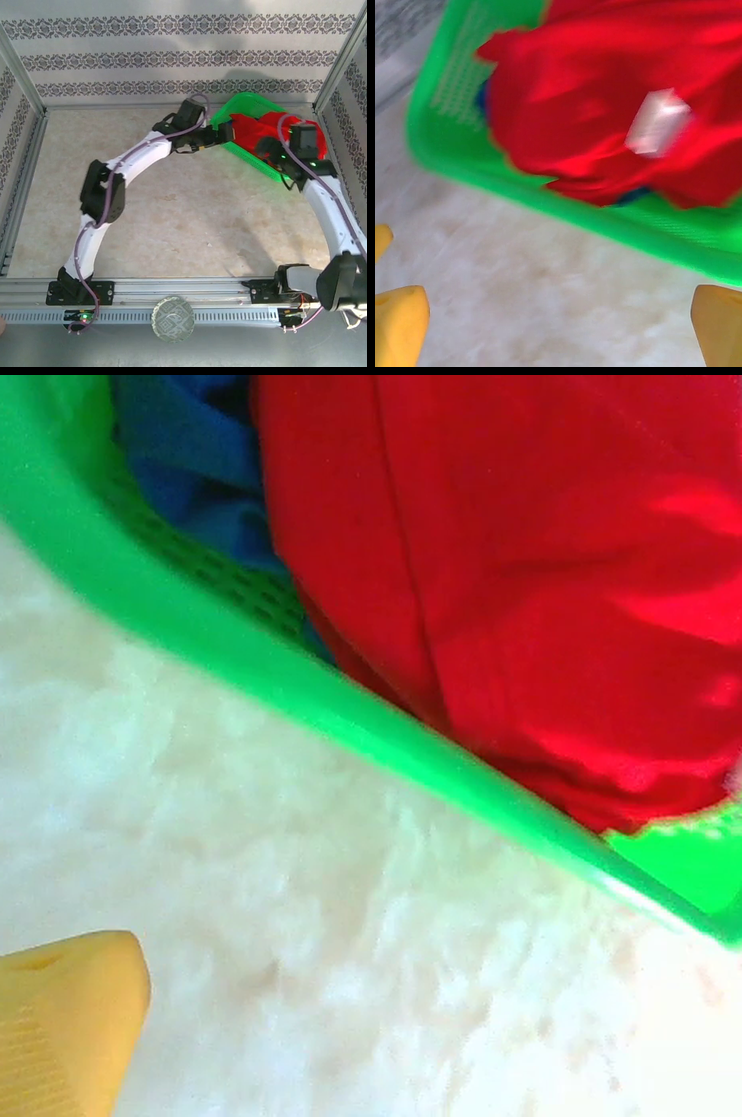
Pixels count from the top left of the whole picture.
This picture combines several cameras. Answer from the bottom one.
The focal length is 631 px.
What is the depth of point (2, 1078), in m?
0.067
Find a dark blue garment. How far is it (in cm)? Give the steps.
Pixel: (190, 447)
Endpoints: (134, 476), (259, 455)
Size in pixels = sqrt((259 - 134)**2 + (476 - 455)**2) = 127 px
Actual size ~ 3.9 cm
Depth = focal length * actual size / size in pixels = 631 * 3.9 / 127 = 19.4 cm
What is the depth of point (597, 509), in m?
0.184
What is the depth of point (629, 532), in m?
0.186
